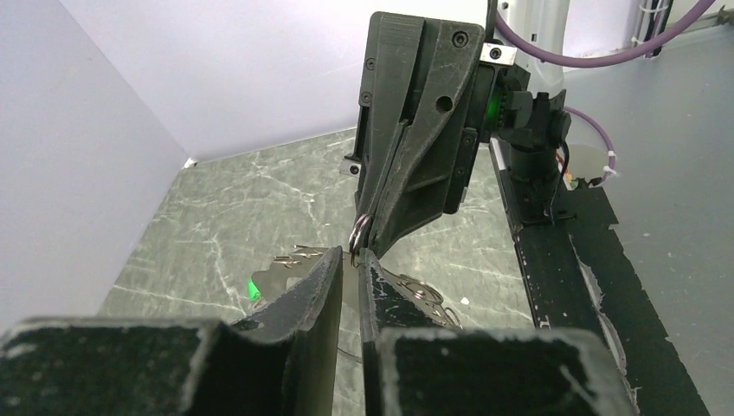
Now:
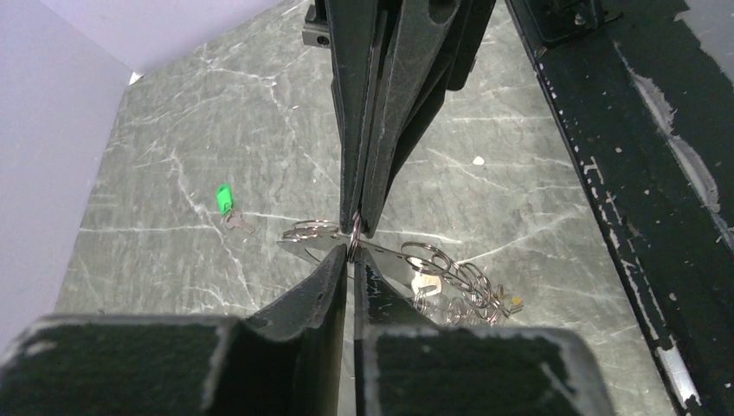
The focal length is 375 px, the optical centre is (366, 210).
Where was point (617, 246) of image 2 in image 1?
hidden
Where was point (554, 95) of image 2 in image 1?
[525, 263]
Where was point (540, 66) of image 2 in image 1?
[517, 238]
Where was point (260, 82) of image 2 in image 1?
[300, 196]
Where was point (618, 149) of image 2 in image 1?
[564, 314]
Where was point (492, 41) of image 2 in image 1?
[486, 210]
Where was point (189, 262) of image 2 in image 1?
hidden
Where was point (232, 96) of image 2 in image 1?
[275, 202]
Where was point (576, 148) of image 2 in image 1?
[536, 306]
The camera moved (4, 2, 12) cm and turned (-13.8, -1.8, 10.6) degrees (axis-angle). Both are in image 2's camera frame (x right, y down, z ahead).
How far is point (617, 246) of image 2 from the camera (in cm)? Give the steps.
Match in image 1: hidden, so can't triangulate
Depth by eye ≈ 27.2 cm
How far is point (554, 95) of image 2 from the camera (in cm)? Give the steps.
Match in image 1: (525, 263)
Lens distortion: small
With the camera's turn undone = (525, 263) rotated by (13.8, 1.8, -10.6) degrees = (539, 141)
Shift in y = 141 - 95 = 46 px
Pixels from centre = 141 - 210 = -69 px
Depth = (focal length * move down - pixels from centre * move ahead) / shift = (375 * 2 - (-69) * 12) / 46 = (750 - (-828)) / 46 = 1578 / 46 = 34.3 cm
